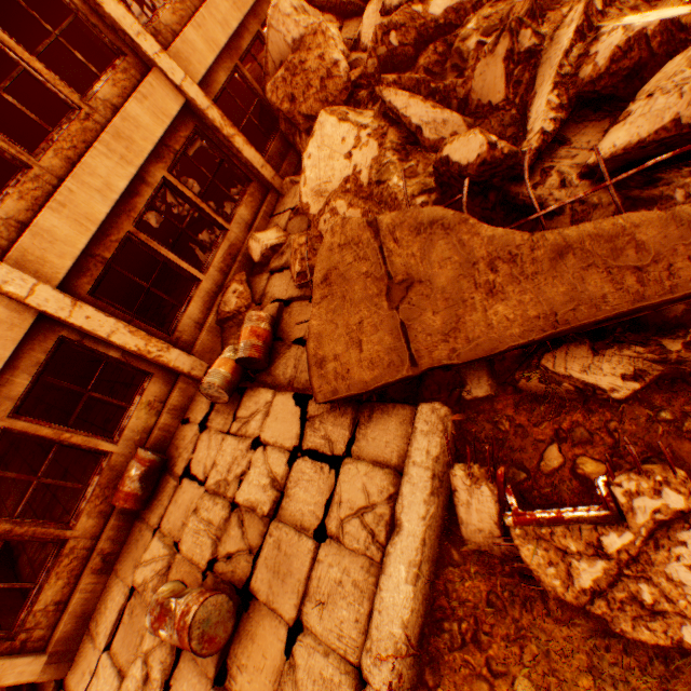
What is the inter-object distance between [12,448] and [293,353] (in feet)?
43.2

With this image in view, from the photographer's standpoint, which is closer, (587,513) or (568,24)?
(587,513)

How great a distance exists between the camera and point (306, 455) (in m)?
4.50

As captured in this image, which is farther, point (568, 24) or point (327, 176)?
point (327, 176)

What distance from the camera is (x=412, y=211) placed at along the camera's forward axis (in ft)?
12.0

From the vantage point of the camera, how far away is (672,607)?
204 cm

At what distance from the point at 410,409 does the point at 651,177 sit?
328 cm

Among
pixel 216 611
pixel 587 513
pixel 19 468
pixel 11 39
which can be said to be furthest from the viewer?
pixel 19 468

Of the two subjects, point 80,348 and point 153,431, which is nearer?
point 80,348

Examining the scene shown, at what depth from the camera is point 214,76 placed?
24.9 feet

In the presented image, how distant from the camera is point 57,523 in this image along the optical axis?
5484mm

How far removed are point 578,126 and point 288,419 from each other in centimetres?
498

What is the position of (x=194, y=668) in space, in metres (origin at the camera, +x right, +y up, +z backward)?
(-1.75, -3.76, -4.02)

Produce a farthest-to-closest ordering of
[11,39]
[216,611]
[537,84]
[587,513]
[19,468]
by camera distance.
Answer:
[19,468], [11,39], [537,84], [216,611], [587,513]

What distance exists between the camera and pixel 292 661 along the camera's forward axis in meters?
3.34

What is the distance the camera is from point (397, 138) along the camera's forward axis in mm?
5352

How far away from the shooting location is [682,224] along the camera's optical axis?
8.20 feet

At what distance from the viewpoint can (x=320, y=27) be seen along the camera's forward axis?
6.84m

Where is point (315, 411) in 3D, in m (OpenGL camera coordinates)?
(-0.40, -0.90, -4.68)

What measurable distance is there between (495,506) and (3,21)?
1384cm

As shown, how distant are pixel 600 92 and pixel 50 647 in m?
10.2

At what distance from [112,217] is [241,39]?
5.61 m

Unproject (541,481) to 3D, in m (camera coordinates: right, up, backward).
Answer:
(1.69, -1.17, -2.99)
